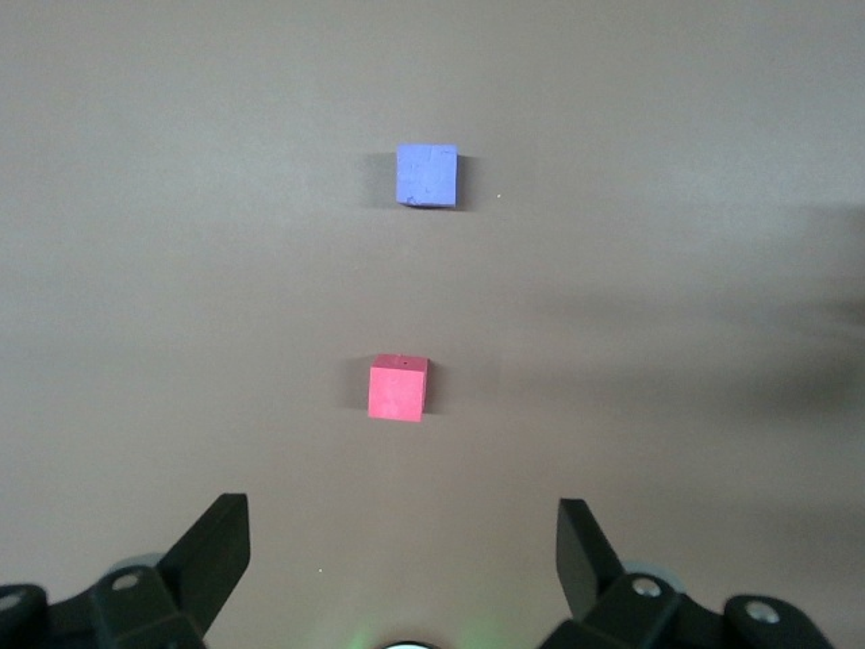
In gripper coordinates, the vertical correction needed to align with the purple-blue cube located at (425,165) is 7.8in up.
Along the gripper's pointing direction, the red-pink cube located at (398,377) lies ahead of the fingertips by 16.3in.
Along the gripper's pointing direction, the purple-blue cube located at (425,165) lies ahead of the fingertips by 15.4in.
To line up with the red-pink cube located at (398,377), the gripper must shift left.
